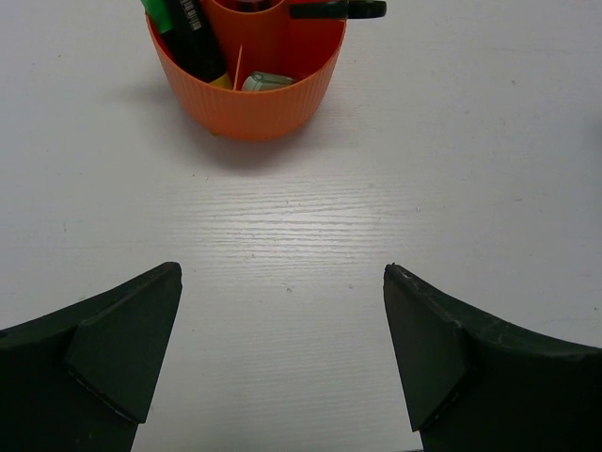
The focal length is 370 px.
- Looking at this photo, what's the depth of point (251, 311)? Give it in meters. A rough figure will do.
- 0.31 metres.
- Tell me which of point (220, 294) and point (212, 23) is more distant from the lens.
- Point (220, 294).
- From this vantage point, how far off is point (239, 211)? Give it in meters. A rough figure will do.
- 0.33 metres.
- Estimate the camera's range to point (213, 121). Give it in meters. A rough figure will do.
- 0.30 metres.
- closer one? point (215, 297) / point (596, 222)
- Point (215, 297).
